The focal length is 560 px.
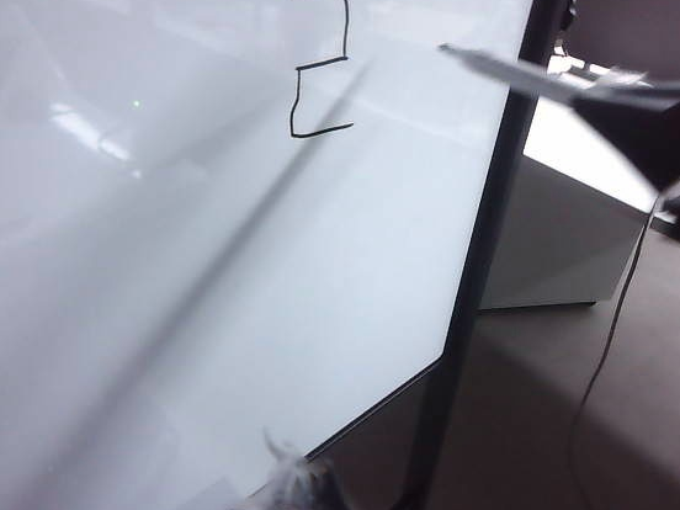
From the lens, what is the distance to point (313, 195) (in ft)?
1.364

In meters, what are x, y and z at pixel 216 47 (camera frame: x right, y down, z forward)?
(-0.066, -0.112, 0.306)

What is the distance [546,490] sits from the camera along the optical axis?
1402mm

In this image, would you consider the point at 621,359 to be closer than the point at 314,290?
No

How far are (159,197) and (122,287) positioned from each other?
0.059 meters

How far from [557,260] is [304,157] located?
165.1 cm

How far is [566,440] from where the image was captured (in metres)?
1.531

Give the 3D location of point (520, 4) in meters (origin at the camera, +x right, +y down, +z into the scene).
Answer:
(0.158, -0.219, 0.486)

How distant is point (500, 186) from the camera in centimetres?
60.3

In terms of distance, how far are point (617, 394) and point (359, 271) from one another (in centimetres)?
149.4

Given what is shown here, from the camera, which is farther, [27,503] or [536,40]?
[536,40]

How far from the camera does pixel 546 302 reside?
1969mm

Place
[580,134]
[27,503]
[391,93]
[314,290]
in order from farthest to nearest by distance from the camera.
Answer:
[580,134], [314,290], [391,93], [27,503]

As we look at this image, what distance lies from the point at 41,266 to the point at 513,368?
1.646 metres

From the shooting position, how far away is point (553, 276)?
1900 mm

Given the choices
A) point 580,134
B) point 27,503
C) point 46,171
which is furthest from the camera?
point 580,134

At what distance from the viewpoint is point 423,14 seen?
1.332ft

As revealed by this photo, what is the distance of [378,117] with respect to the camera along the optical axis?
1.398 feet

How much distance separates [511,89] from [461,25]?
0.405ft

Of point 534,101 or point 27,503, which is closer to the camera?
point 27,503

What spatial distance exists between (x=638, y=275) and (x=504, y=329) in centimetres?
73.3

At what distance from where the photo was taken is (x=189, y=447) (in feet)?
1.479

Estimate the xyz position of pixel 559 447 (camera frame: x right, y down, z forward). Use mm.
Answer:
(602, 528, 1511)
